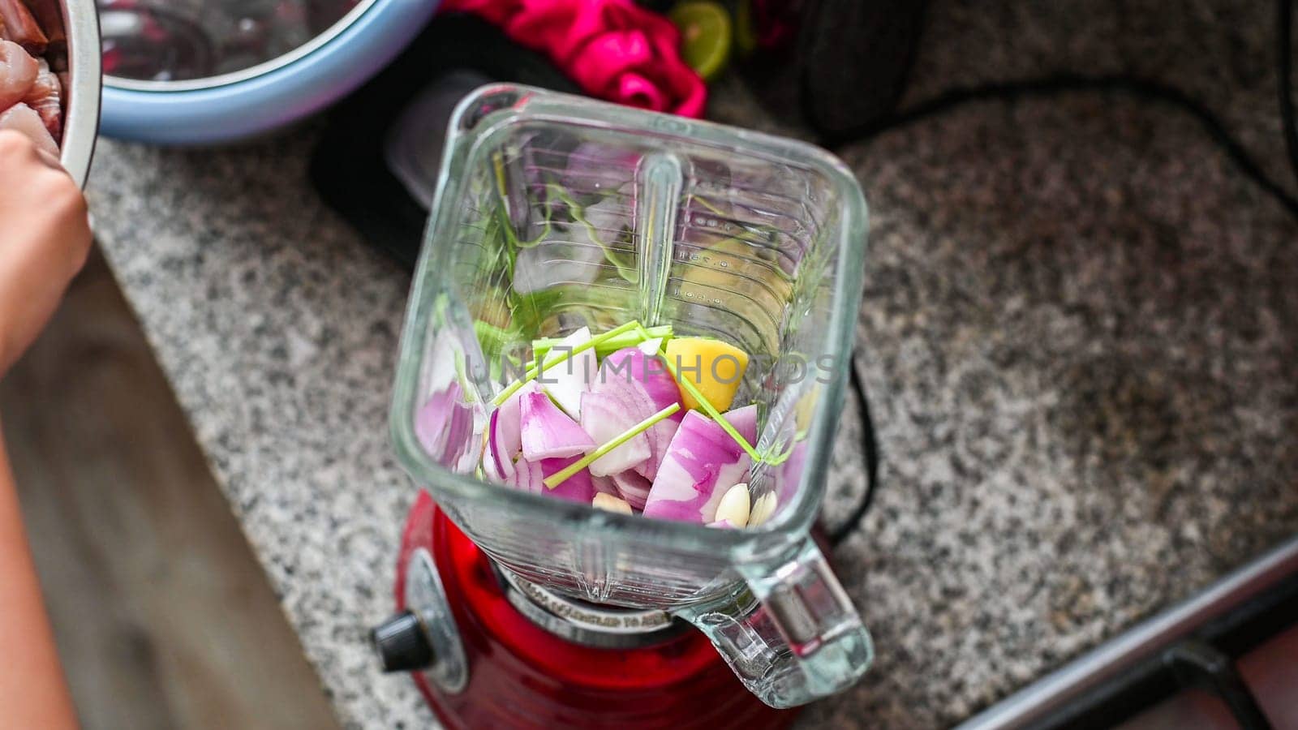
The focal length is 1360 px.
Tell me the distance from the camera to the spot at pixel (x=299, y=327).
It's 77.2 cm away.
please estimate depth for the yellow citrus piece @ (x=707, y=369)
54.4 cm, roughly.
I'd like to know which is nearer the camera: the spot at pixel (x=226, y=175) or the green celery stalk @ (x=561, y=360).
The green celery stalk @ (x=561, y=360) is the nearer one.
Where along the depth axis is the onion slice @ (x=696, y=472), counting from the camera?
Approximately 51.3 cm.
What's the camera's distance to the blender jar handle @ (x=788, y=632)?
Estimated at 44.9 cm.
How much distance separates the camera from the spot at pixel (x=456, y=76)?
About 74.3 cm.
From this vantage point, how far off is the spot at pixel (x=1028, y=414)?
The camera is 77.2 cm from the spot at pixel (x=1028, y=414).
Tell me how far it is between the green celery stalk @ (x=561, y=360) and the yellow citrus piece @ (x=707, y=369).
Estimated: 5.9 cm.
